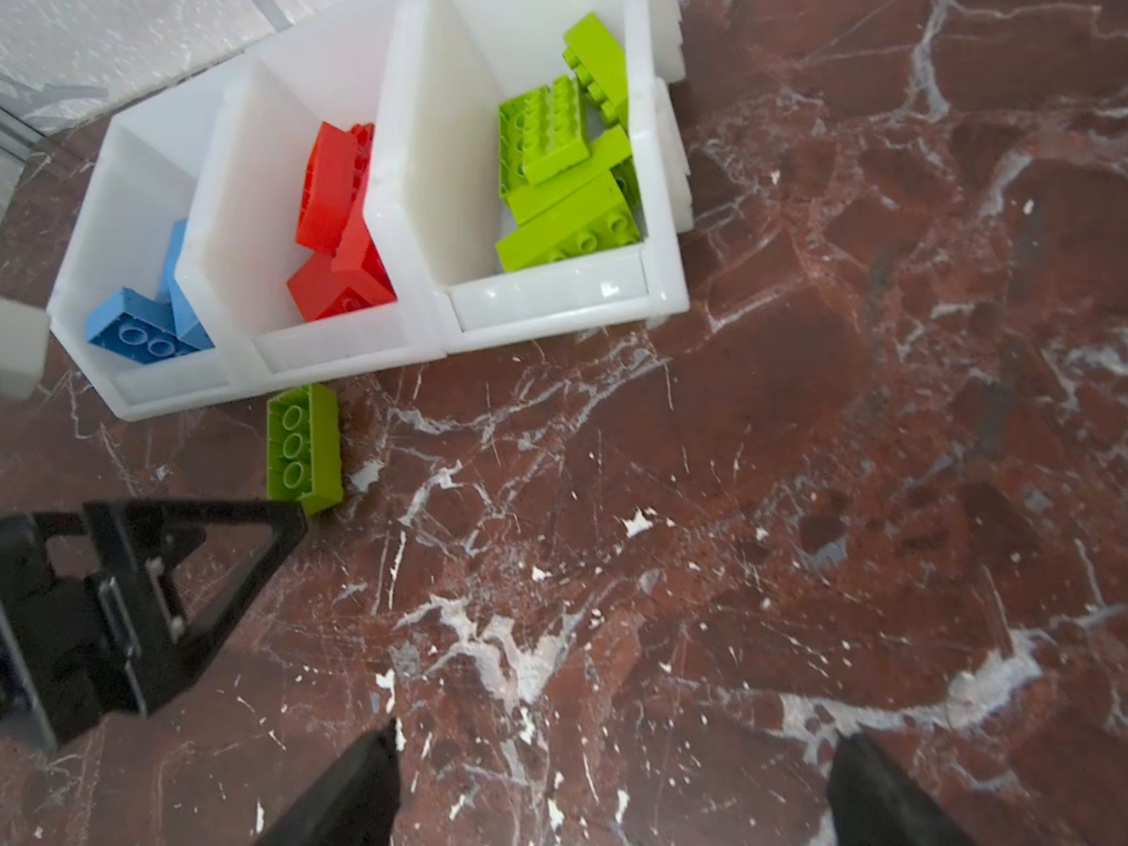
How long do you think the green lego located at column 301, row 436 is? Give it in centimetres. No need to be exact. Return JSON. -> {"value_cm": 7}
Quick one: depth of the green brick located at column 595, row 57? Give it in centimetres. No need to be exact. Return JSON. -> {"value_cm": 29}
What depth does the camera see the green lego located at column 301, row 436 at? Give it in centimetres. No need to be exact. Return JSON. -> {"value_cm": 31}
